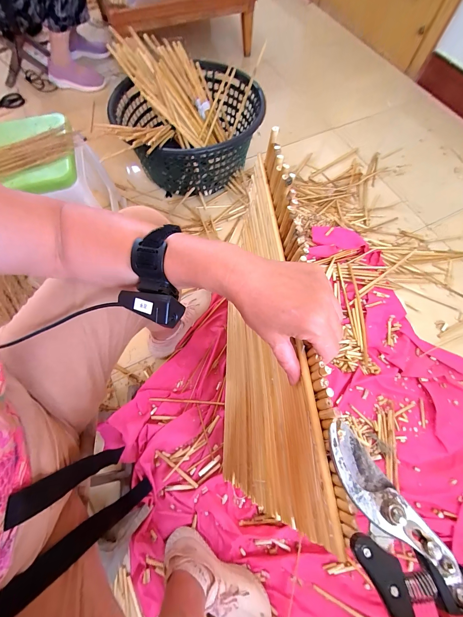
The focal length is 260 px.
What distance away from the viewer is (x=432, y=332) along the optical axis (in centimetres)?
77.8

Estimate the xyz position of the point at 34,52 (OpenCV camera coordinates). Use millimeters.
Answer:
(-940, -1224, 1224)

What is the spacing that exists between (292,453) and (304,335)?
139mm

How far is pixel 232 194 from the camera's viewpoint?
0.968 metres

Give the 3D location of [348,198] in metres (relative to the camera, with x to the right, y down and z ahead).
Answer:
(0.439, -0.415, 0.965)

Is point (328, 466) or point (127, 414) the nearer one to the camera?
point (328, 466)

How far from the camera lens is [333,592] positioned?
528 mm

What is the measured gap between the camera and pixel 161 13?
105.6cm

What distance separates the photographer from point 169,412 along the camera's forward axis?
66.4cm

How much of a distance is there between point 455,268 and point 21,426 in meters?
1.179

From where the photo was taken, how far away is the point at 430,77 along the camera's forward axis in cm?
122.4

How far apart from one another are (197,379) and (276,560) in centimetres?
42.3

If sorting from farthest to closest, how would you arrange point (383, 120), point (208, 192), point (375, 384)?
point (383, 120) > point (208, 192) > point (375, 384)

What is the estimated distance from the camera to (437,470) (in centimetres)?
61.7

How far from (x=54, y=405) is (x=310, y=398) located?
0.351 m

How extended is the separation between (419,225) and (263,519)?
105.4 centimetres

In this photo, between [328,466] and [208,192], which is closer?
[328,466]

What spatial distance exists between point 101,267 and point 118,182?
0.862 metres

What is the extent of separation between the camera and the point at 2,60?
1202 millimetres

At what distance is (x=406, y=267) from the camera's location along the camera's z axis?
859mm

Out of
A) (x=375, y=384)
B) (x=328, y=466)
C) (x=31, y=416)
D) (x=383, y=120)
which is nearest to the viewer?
(x=328, y=466)

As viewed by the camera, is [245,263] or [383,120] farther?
[383,120]

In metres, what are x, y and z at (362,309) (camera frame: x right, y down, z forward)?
(0.403, 0.002, 0.788)
